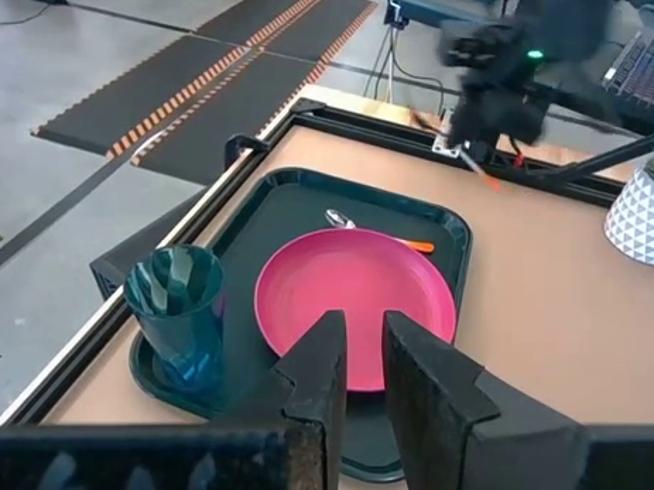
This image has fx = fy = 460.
(1) Along the viewing direction, how far away is the point at (x=520, y=127), in inches? No need to be exact. Say it as you would aloud.
Solution: nineteen inches
(2) 40 inches: is the point at (x=79, y=405) farther than that from the camera?
Solution: no
(3) Which has more distance from the camera: the point at (x=620, y=332) or the point at (x=31, y=240)?
Solution: the point at (x=31, y=240)
